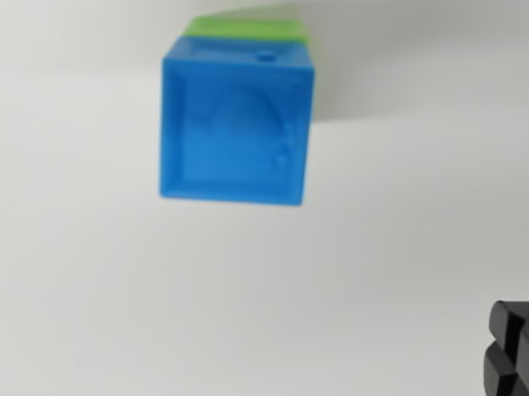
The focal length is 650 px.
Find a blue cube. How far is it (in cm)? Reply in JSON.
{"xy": [238, 95], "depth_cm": 23.2}
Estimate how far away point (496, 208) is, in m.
0.356
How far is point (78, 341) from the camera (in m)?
0.385
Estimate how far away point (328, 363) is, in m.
0.387
